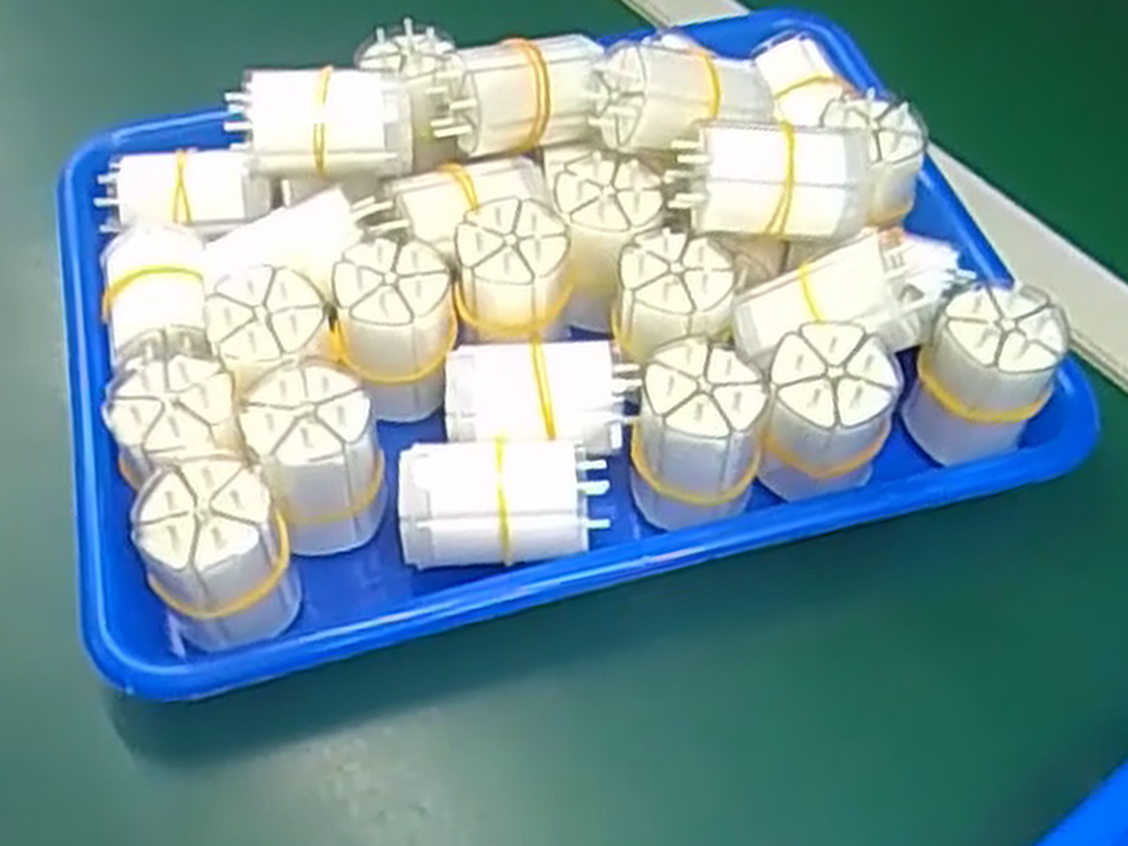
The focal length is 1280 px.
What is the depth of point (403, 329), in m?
0.42
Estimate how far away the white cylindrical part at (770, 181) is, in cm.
43.2
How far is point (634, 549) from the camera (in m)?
0.41
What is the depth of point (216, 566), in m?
0.35
